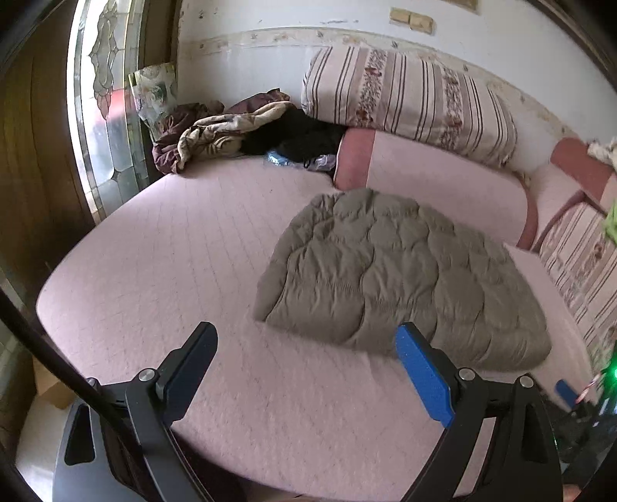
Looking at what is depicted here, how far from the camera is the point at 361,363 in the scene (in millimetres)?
295

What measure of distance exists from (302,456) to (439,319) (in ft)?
0.76

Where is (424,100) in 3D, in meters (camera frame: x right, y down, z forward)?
(0.367, -0.495, 0.558)

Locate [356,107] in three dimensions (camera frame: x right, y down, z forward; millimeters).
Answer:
(153, -475, 629)

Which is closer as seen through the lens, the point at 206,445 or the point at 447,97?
the point at 206,445

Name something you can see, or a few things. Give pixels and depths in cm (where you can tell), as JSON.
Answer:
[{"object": "glass door", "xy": [108, 116]}, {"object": "olive-grey quilted puffer garment", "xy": [401, 270], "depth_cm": 29.1}, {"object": "pink quilted bed", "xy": [174, 251], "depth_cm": 40.7}]

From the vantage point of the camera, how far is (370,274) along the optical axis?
290 millimetres

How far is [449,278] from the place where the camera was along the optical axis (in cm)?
29.2

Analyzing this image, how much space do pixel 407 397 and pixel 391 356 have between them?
2.57 inches

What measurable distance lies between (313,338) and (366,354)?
82 millimetres

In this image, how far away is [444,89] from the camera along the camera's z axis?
21.37 inches

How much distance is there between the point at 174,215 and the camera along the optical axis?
499 mm

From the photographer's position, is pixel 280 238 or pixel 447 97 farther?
pixel 447 97

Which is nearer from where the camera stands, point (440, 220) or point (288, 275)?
point (288, 275)

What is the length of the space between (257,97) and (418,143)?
64.0 centimetres

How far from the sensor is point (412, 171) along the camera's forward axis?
0.64 m

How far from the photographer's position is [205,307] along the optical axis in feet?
1.07

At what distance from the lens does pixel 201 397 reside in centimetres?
22.9
